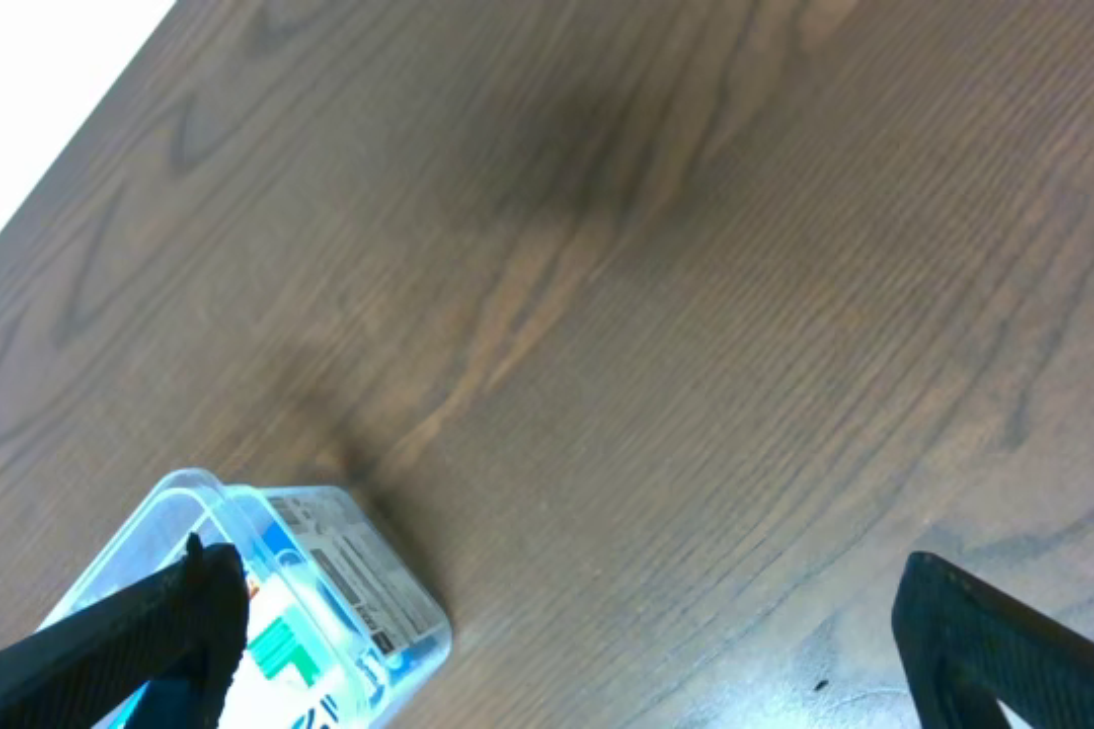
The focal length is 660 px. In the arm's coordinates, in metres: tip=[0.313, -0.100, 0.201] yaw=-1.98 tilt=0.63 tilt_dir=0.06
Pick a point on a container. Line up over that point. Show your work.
Container: pixel (347, 626)
Spot straight below the gripper: (718, 497)
Gap right in the picture ≈ -0.146 m
Gap up in the picture ≈ -0.053 m
Picture right, in the arm's axes = (cos(yaw), sin(yaw)) = (cos(-1.98), sin(-1.98)) = (-0.398, -0.917)
Picture up, in the arm's axes = (-sin(yaw), cos(yaw)) = (0.917, -0.398)
Move = gap right * picture right + gap up * picture up = -0.146 * (-0.398, -0.917) + (-0.053) * (0.917, -0.398) = (0.010, 0.155) m
Target = tip + move = (0.313, -0.100) + (0.010, 0.155) = (0.323, 0.055) m
Length of the move = sqrt(0.010^2 + 0.155^2) = 0.155 m
Lined up before moving (within 0.02 m)? 0.155 >= 0.02, so no
